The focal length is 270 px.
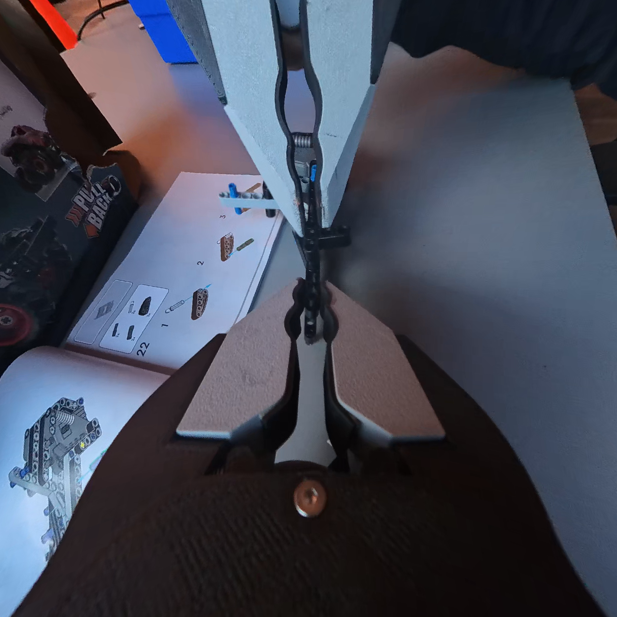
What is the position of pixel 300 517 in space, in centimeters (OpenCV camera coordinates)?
(-0.1, 3.7, 4.8)

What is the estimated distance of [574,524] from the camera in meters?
0.121

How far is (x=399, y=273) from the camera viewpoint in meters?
0.192

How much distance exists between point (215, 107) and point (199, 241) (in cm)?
21.2

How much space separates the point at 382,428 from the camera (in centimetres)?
6.5

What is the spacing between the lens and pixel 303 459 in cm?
14.9

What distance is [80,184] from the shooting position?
21.1 centimetres

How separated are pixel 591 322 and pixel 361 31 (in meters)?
0.193

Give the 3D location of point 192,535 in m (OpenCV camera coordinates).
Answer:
(-0.019, 0.038, 0.046)

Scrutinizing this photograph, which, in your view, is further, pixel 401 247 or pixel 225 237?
pixel 225 237

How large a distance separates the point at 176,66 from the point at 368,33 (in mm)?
441

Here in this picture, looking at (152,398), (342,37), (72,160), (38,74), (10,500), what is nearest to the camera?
(152,398)

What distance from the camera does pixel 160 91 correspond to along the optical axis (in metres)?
0.370

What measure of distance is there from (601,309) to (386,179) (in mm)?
173

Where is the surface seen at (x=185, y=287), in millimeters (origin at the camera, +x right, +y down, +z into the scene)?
(-95, -16, 211)

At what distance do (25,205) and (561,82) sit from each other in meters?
0.462

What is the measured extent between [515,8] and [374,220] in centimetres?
18.9

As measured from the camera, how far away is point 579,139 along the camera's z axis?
0.733ft

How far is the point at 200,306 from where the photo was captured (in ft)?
0.658

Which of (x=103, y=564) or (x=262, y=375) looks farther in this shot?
(x=262, y=375)

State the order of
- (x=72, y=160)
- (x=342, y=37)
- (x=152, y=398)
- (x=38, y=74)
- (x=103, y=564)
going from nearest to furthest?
(x=103, y=564)
(x=152, y=398)
(x=342, y=37)
(x=72, y=160)
(x=38, y=74)

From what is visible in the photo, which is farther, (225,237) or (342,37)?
(225,237)

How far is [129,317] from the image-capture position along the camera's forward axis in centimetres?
20.4
